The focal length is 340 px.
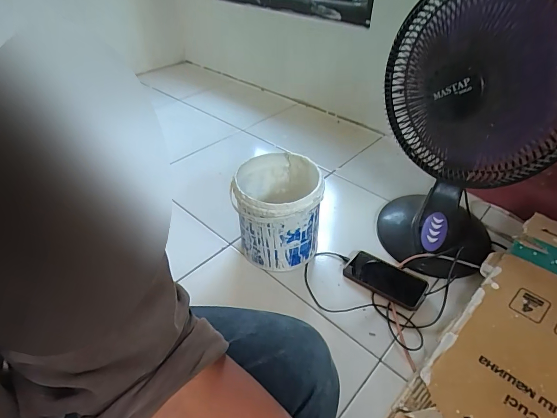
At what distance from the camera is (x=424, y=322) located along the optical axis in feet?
2.119

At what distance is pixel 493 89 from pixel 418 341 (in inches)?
17.46

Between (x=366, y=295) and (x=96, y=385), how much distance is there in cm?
56.4

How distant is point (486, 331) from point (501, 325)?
30mm

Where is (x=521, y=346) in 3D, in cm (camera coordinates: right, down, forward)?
(40.4, 22.9, 56.6)

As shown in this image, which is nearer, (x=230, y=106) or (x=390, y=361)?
(x=390, y=361)

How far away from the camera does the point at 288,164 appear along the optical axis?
30.55 inches

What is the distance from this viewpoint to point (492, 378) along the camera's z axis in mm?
543

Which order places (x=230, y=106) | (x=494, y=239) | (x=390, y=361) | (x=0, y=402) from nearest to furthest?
(x=0, y=402) → (x=390, y=361) → (x=494, y=239) → (x=230, y=106)

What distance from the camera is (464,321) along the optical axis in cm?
61.3

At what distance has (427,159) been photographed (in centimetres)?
70.7

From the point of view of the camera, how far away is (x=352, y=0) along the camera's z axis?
131.0cm

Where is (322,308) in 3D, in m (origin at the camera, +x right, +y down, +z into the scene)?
(0.089, 0.200, 0.681)

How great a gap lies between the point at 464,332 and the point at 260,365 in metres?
0.436

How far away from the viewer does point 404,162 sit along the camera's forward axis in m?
1.026

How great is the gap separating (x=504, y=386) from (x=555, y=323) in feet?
0.502

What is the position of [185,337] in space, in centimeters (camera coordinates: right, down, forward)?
(-7.3, 10.1, 26.7)

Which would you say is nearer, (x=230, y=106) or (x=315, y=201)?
(x=315, y=201)

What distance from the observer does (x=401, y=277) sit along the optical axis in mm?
713

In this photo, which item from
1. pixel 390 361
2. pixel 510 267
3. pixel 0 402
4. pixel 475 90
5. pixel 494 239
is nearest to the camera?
pixel 0 402

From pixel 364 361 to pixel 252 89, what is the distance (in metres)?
1.454

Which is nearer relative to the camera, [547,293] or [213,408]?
[213,408]

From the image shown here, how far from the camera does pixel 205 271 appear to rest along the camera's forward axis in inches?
30.80
